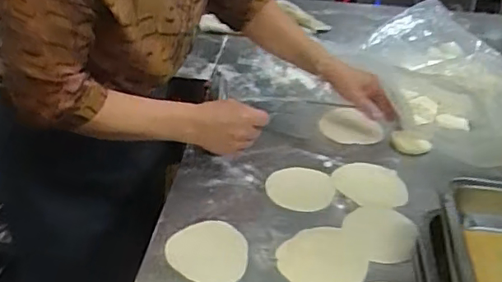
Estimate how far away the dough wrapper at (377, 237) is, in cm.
76.9
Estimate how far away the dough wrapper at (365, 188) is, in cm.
85.6
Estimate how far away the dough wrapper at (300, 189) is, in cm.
84.1
